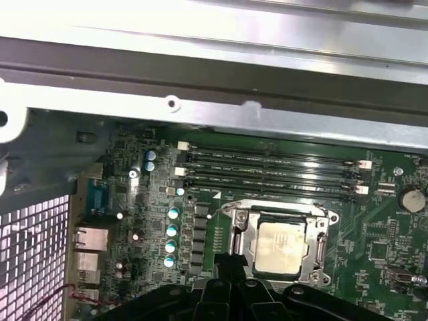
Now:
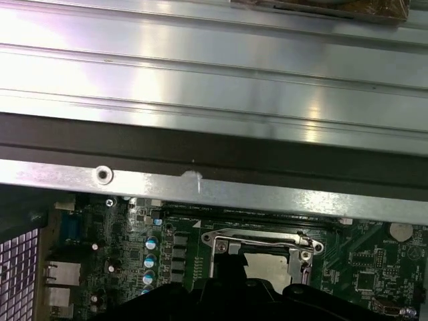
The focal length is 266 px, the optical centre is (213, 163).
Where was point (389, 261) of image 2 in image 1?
[401, 232]
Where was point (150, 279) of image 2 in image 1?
[173, 248]
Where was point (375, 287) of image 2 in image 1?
[388, 257]
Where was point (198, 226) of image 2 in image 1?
[219, 197]
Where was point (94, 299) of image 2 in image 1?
[119, 266]
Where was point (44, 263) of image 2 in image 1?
[73, 229]
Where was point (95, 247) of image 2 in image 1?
[120, 216]
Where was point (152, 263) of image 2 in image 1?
[174, 232]
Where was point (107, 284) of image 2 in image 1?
[130, 253]
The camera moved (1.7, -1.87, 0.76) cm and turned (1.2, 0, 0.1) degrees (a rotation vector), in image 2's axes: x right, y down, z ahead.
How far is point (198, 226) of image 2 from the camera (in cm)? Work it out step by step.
In image 1: (219, 197)
Lens distortion: small
With the camera's turn undone = (219, 197) rotated by (-1.2, 0, -0.1) degrees = (219, 203)
Parallax in y = 203 − 226 = -23 px
Pixels from centre = 203 − 163 = 40 px
Depth = (focal length × move down − pixels from centre × move ahead) / parallax = (266 × (-1.87) − 40 × 0.76) / (-23) = (-497.42 − 30.4) / (-23) = -527.82 / (-23) = 22.9 cm
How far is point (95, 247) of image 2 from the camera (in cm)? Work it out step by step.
In image 1: (120, 216)
Lens distortion: small
With the camera's turn undone = (120, 216) rotated by (-1.2, 0, -0.1) degrees = (120, 222)
Parallax in x = 120 − 95 = 25 px
Pixels from centre = 120 − 213 = -93 px
Depth = (focal length × move right − pixels from centre × move ahead) / parallax = (266 × 1.7 − (-93) × 0.76) / 25 = (452.2 − (-70.68)) / 25 = 522.88 / 25 = 20.9 cm
